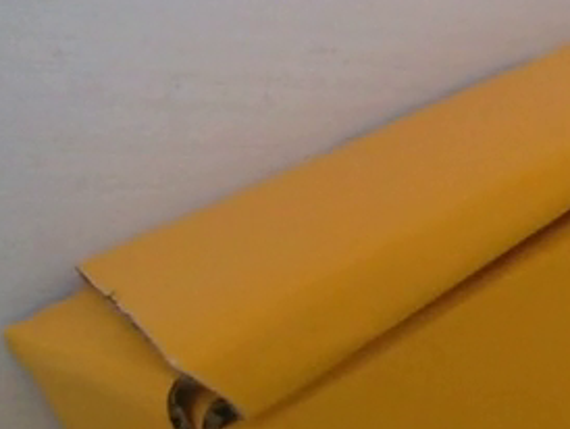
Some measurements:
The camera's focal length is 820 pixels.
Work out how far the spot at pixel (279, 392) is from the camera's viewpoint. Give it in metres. 0.062m.
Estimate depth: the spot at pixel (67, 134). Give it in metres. 0.091m.
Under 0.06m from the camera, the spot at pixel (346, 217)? No.
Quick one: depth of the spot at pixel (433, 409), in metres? 0.067m.
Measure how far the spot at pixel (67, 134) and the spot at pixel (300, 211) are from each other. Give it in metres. 0.027m.
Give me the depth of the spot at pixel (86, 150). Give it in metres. 0.092m.
